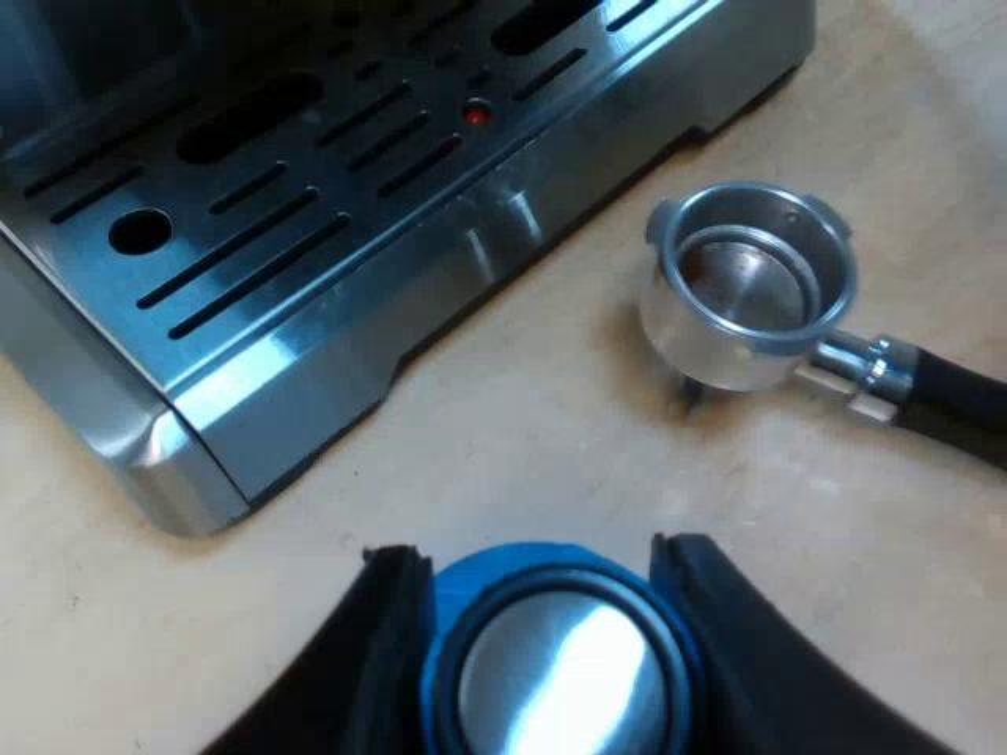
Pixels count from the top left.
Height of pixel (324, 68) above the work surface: 56 mm
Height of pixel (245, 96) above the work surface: 55 mm
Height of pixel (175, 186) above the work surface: 56 mm
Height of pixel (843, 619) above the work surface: 0 mm
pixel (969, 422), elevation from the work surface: 29 mm
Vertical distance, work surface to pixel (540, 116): 56 mm
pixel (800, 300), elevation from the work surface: 44 mm
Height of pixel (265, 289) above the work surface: 57 mm
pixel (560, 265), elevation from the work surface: 0 mm
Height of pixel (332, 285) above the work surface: 55 mm
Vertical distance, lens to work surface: 283 mm
